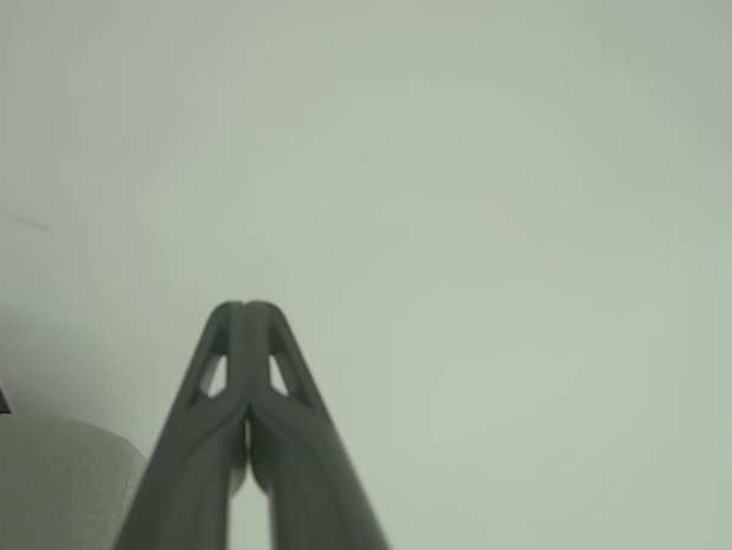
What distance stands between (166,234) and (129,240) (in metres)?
0.052

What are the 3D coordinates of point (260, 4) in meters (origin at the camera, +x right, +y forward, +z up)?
(-0.105, 0.577, 0.272)

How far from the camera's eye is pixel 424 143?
25.21 inches

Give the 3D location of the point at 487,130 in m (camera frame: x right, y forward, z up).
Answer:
(0.123, 0.636, 0.149)

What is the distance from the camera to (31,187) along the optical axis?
0.674 metres

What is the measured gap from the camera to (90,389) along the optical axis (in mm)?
846

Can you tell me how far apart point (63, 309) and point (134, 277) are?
12.3 cm

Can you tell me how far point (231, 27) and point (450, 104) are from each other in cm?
23.7

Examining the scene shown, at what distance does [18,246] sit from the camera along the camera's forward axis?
0.710m

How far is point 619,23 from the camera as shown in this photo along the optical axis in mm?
592

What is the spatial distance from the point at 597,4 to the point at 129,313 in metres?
0.657

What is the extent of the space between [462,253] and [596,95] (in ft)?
0.690

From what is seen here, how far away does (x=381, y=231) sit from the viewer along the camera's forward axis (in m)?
0.693

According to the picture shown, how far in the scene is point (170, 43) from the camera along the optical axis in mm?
580

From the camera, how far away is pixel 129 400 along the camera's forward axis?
0.864m

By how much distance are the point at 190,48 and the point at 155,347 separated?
1.420 feet

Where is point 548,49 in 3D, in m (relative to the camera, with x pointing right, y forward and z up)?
(0.173, 0.602, 0.217)

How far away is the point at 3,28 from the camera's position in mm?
583
